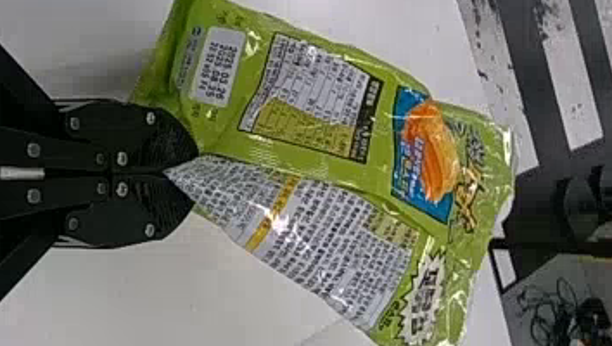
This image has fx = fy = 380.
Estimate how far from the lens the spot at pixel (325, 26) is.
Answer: 37.7 centimeters
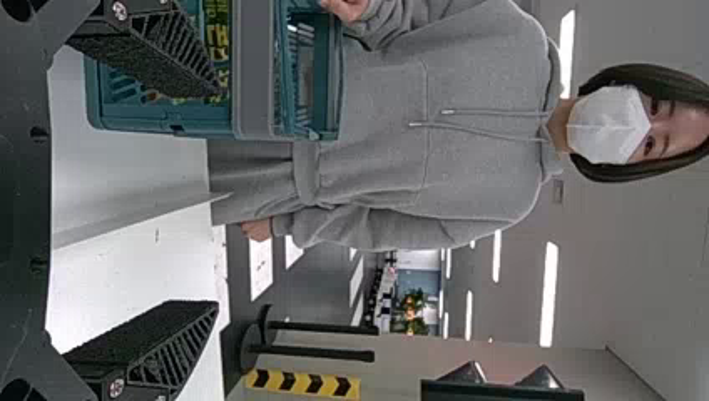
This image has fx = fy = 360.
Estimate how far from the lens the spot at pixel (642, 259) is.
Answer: 243.8 centimeters
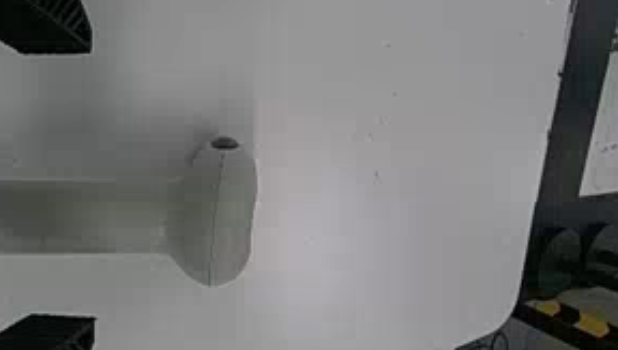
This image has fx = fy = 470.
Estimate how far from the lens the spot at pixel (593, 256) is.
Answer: 228.8 centimeters
